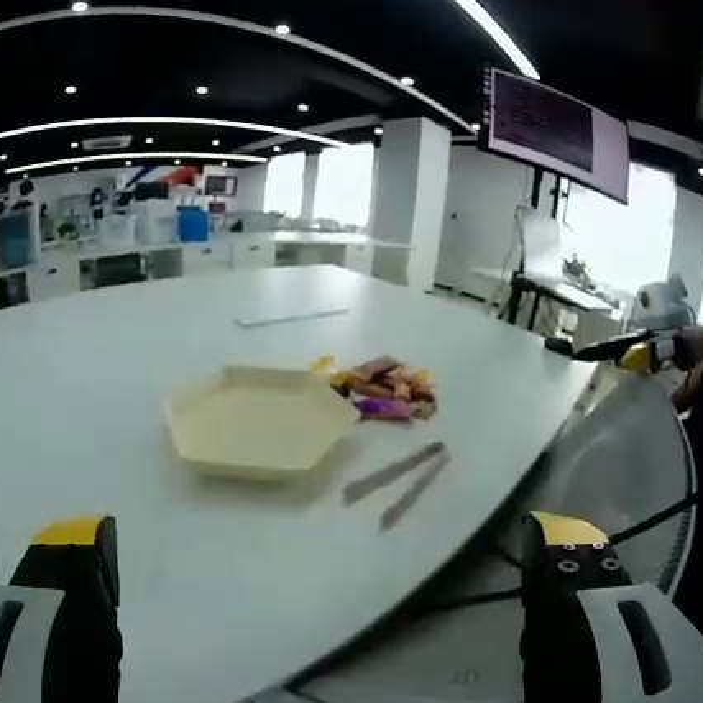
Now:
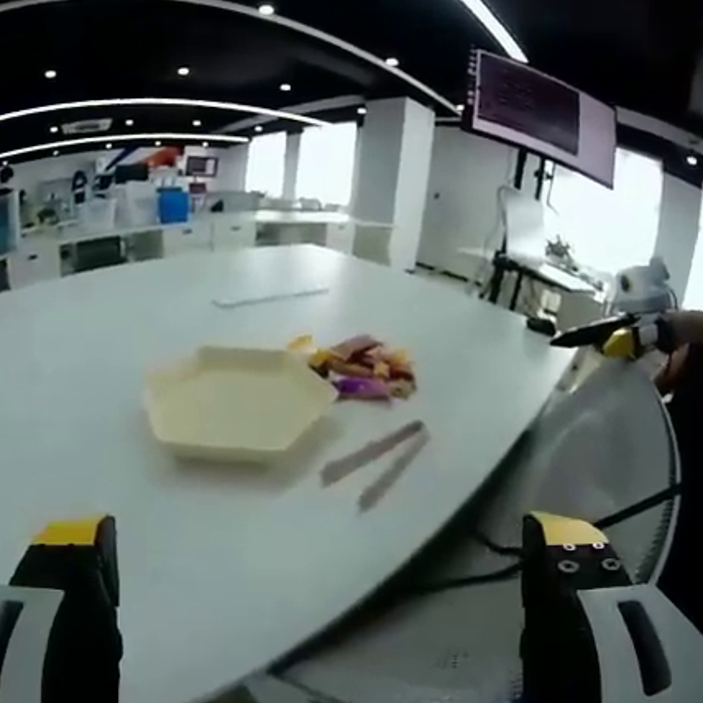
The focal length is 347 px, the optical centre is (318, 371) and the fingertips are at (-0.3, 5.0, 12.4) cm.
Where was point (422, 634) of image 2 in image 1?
[443, 650]
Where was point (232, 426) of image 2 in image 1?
[255, 444]
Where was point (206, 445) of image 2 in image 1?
[230, 464]
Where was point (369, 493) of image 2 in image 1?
[391, 512]
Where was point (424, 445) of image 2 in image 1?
[444, 466]
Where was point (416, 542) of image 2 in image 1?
[437, 560]
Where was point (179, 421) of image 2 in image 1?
[203, 439]
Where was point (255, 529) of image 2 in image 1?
[276, 547]
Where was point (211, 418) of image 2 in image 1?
[233, 436]
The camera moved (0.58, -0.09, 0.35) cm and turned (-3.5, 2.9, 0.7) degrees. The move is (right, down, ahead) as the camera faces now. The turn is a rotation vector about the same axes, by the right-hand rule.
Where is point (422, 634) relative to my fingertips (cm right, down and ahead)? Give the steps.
Same point in image 1: (443, 650)
Lens distortion: too large to triangulate
Depth ≈ 17.7 cm
Right of the camera ≈ 7.1 cm
Down from the camera ≈ 17.9 cm
From the fingertips = (right, down, depth) - fingertips = (7.1, 17.9, 17.7) - (-0.3, 5.0, 12.4) = (7.4, 12.9, 5.3) cm
If I closed now, would that point be between the fingertips? no
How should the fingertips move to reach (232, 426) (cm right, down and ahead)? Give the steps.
Same point in image 1: (255, 444)
Lens distortion: small
Corrected for the turn = (255, 444) rotated by (3.5, -2.9, -0.7) degrees = (238, 424)
Parallax in x = 238 - 232 = 6 px, too small to triangulate
Depth ≈ 34.9 cm
Right of the camera ≈ -8.9 cm
Down from the camera ≈ 5.7 cm
From the fingertips = (right, down, depth) - fingertips = (-8.9, 5.7, 34.9) - (-0.3, 5.0, 12.4) = (-8.6, 0.7, 22.5) cm
If I closed now, would that point be between the fingertips? no
